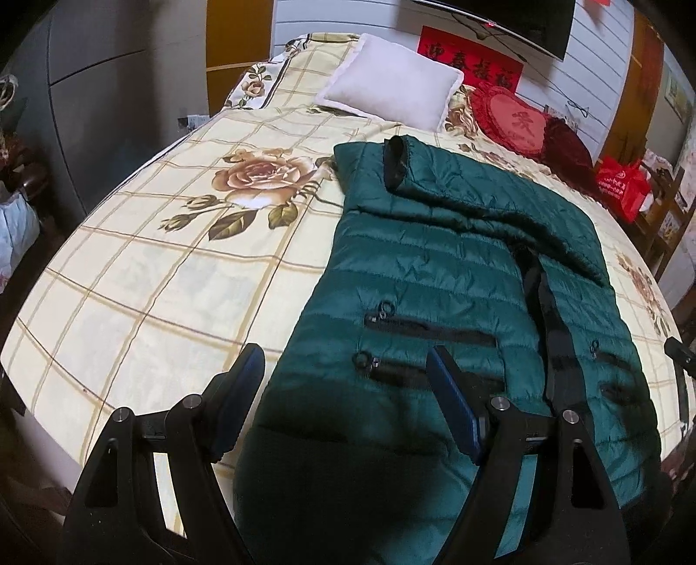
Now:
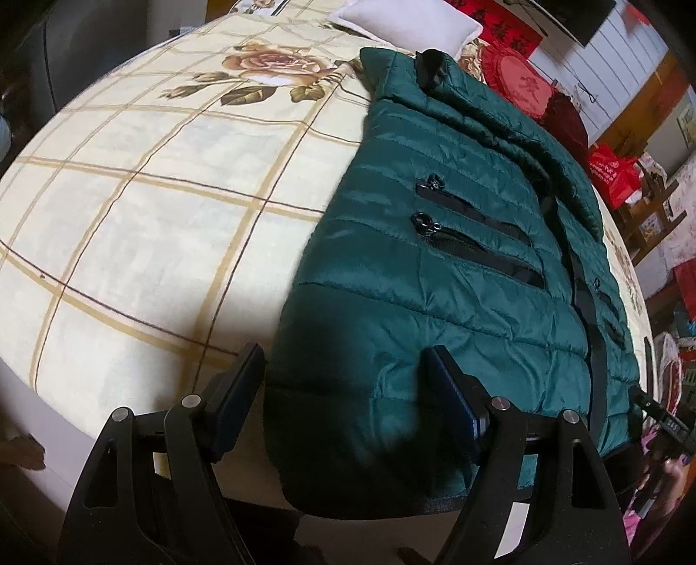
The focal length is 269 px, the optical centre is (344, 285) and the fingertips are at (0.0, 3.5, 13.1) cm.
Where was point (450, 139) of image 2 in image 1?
[414, 243]
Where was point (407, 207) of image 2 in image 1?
[352, 345]
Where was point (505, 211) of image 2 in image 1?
[470, 311]
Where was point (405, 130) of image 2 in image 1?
[363, 250]
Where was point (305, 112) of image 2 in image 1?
[277, 243]
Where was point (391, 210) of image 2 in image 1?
[336, 351]
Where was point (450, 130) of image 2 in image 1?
[418, 229]
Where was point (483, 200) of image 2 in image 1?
[443, 308]
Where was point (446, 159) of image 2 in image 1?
[404, 273]
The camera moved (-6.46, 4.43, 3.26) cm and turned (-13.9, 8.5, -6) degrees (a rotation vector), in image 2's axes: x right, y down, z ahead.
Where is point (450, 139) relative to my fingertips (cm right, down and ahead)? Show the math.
Same point in image 1: (414, 243)
Lens distortion: too large to triangulate
Depth ~ 22.2 cm
Right of the camera ~ 10.5 cm
Down from the camera ~ -14.4 cm
Offset = (right, down, depth) - fingertips = (10.5, -14.4, 22.2) - (0.0, 3.5, 13.1) = (10.5, -17.9, 9.1) cm
Is that point where the fingertips would close? no
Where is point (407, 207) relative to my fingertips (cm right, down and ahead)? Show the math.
Same point in image 1: (352, 345)
Lens distortion: small
Corrected for the turn = (352, 345) rotated by (13.9, -8.5, 6) degrees = (309, 277)
Parallax in x = 309 - 407 = -98 px
Pixels from centre = 309 - 344 = -35 px
Depth = (focal length * move right - pixels from centre * move ahead) / parallax = (269 * (-6.46) - (-35) * 3.26) / (-98) = (-1737.74 - (-114.1)) / (-98) = -1623.64 / (-98) = 16.6 cm
Right of the camera ~ 4.1 cm
Down from the camera ~ -5.1 cm
Offset = (right, down, depth) - fingertips = (4.1, -5.1, 16.6) - (0.0, 3.5, 13.1) = (4.1, -8.6, 3.5) cm
Is that point where the fingertips would close? no
